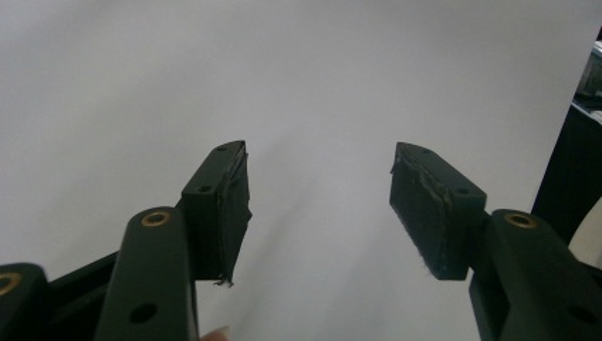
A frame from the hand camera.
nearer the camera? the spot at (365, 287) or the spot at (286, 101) The spot at (365, 287).
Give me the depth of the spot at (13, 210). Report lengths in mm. 148 millimeters.
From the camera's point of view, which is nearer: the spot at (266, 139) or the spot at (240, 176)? The spot at (240, 176).
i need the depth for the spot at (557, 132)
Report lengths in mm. 231 millimeters.
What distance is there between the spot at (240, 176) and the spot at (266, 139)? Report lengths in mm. 90 millimeters.
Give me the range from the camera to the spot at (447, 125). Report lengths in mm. 214 millimeters.
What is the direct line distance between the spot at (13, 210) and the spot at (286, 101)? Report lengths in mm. 152 millimeters.
